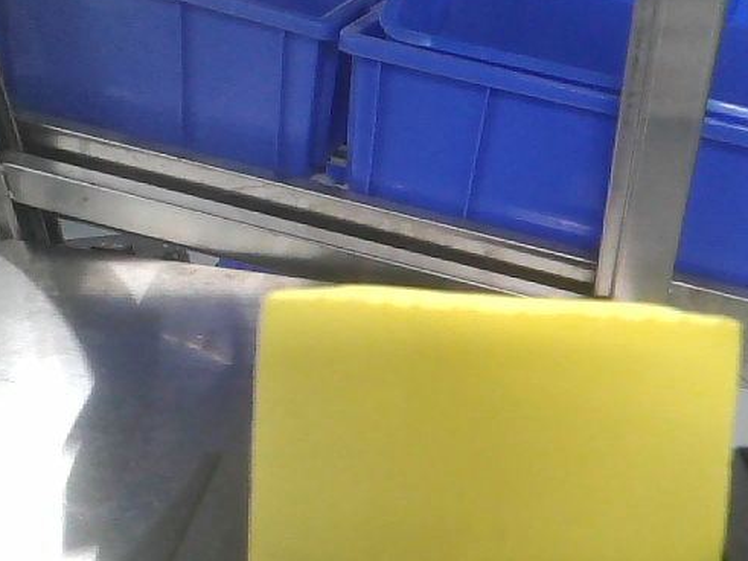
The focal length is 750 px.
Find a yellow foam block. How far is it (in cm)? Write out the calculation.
Pixel: (491, 474)
Endpoints: (254, 484), (726, 499)
Size in the image = √((726 - 254)² + (499 - 484)²) = 472 px
True size ≈ 5.4 cm
Depth = focal length × true size / size in the image = 750 × 5.4 / 472 = 8.6 cm
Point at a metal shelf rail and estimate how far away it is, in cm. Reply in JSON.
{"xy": [316, 229], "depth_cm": 70.7}
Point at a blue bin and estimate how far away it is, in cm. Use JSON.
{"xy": [194, 54], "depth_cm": 71.8}
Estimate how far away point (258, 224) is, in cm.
70.0
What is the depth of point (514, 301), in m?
0.082
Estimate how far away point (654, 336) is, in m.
0.081
